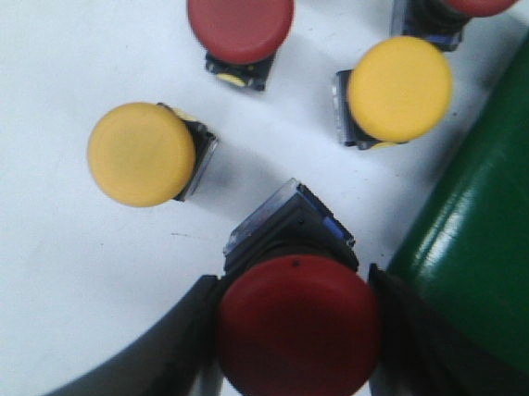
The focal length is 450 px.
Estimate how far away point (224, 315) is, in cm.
10.5
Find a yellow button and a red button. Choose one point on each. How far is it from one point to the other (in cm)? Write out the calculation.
Yellow button: pixel (141, 145), depth: about 16.5 cm
Red button: pixel (239, 31), depth: about 16.2 cm
Gap in the image plane: about 5.4 cm
Depth gap = 16.5 - 16.2 = 0.3 cm
Total distance = sqrt(gap in the image plane^2 + depth gap^2) = sqrt(5.4^2 + 0.3^2) = 5.4 cm
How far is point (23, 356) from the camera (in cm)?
24.6
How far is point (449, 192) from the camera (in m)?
0.182
